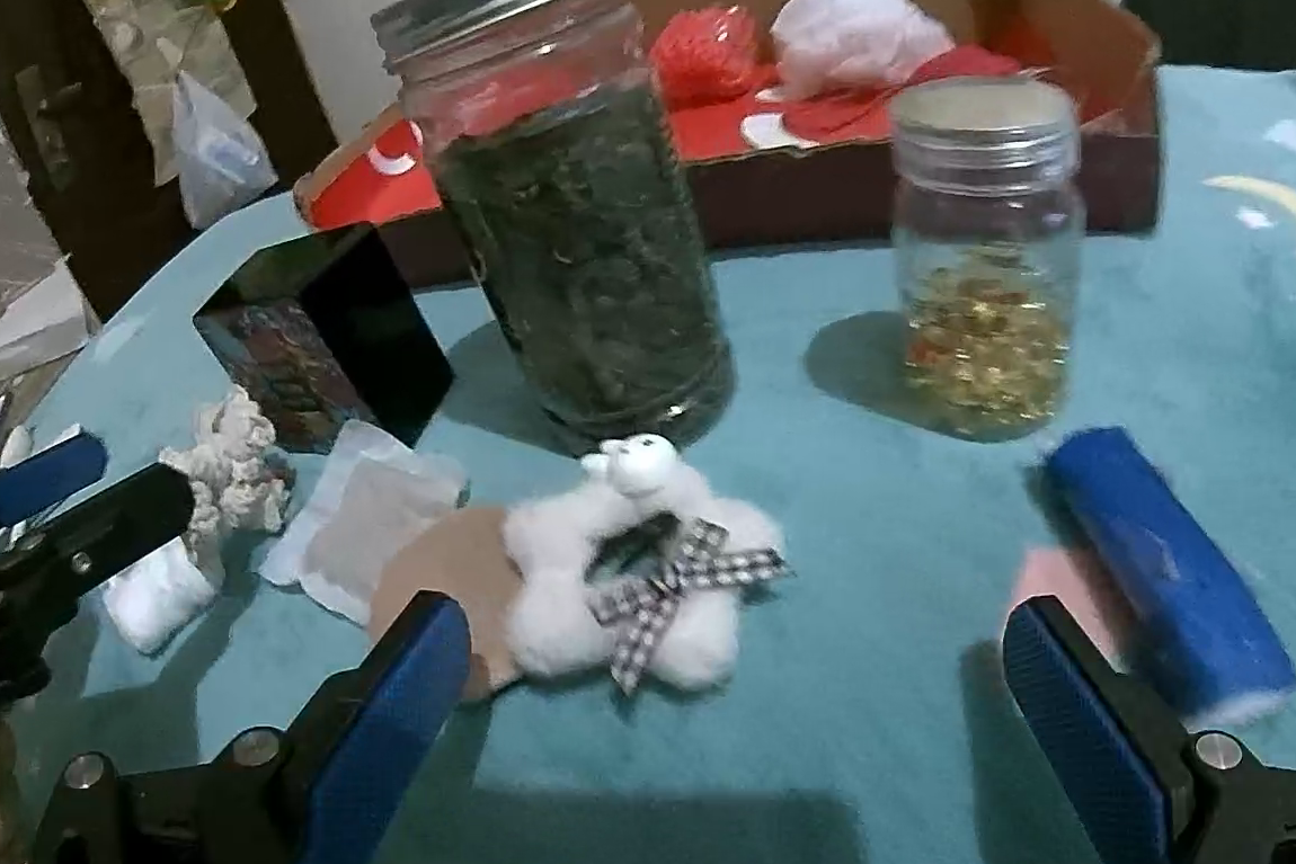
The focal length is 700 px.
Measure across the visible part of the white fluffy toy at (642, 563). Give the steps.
True span ≈ 5.4 cm
Endpoints: (517, 565), (783, 561)
Span in pixels = √((783 − 517)² + (565 − 561)²) = 266 px
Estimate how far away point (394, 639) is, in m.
0.094
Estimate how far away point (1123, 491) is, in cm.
12.4
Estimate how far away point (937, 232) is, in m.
0.135
